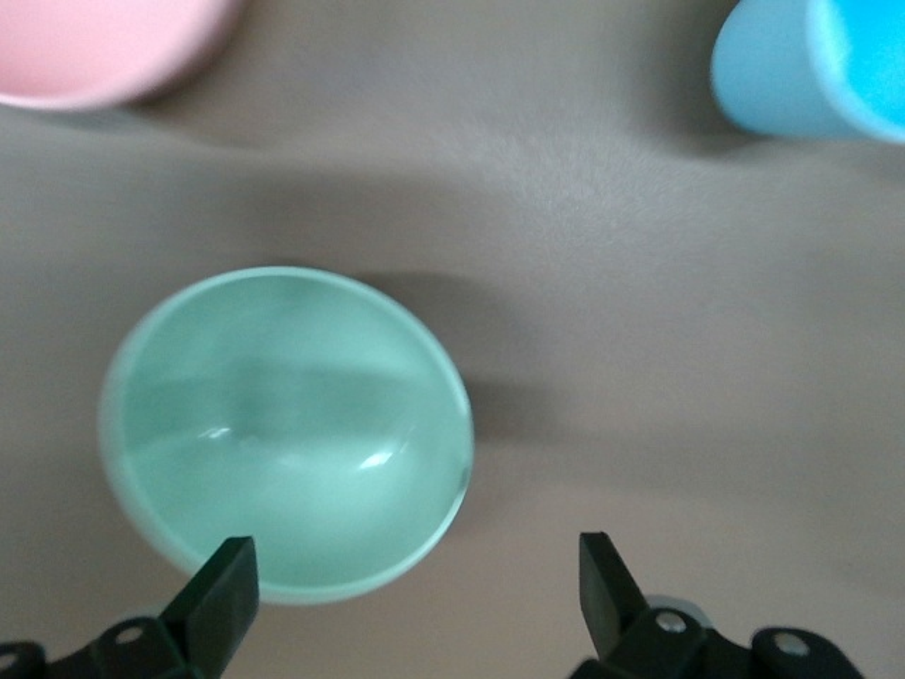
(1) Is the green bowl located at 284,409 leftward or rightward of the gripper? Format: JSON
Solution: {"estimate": "left"}
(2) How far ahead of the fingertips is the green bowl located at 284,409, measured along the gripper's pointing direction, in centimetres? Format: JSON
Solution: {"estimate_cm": 9.2}
